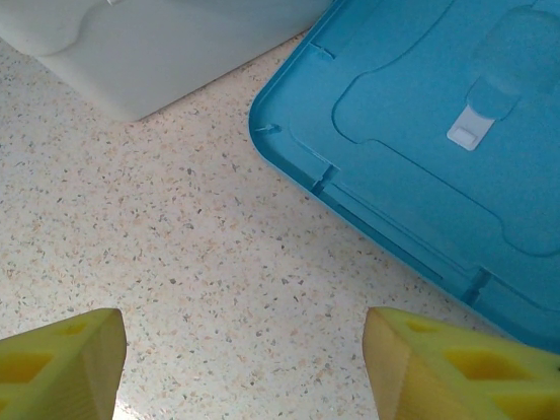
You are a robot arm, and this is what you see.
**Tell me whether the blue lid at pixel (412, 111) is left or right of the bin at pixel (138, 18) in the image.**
right

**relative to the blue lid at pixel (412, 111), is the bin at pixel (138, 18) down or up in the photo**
up

